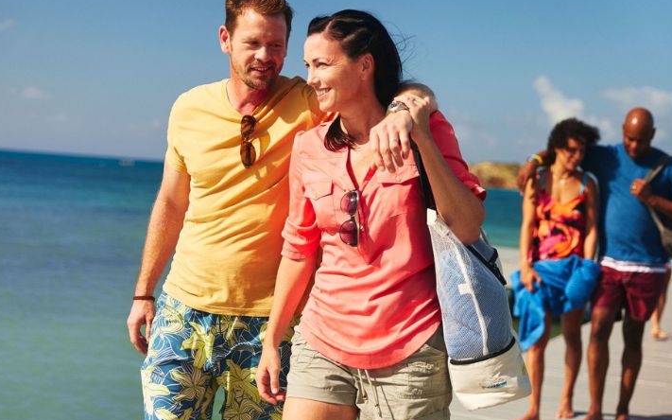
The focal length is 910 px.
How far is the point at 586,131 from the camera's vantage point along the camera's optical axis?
20.1 feet

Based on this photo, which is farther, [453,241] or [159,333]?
[159,333]

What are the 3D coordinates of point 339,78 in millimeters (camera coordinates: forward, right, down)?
(2793, 12, -403)

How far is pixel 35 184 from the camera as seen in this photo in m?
64.9

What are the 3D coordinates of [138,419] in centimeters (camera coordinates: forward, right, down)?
(812, -175, 185)

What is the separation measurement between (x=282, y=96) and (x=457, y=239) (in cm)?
111

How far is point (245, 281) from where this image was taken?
10.9 feet

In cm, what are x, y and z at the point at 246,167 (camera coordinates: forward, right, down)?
(333, -33, -15)

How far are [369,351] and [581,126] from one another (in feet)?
12.5

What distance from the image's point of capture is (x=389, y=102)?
9.52 ft

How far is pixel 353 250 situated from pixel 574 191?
12.1ft

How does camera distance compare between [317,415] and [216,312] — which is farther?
[216,312]

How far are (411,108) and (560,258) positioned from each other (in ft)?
12.6

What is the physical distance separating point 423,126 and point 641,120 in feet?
12.6

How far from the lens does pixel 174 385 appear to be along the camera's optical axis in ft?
10.8

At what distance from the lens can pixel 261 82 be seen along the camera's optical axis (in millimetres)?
3323

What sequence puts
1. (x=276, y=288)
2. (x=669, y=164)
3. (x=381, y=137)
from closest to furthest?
(x=381, y=137), (x=276, y=288), (x=669, y=164)

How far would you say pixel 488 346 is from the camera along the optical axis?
8.66 ft

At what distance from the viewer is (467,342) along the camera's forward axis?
264 cm

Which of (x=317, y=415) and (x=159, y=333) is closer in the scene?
(x=317, y=415)

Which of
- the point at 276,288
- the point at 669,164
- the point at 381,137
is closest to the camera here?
the point at 381,137

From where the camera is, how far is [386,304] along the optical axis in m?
2.74

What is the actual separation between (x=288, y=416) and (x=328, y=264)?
0.49m
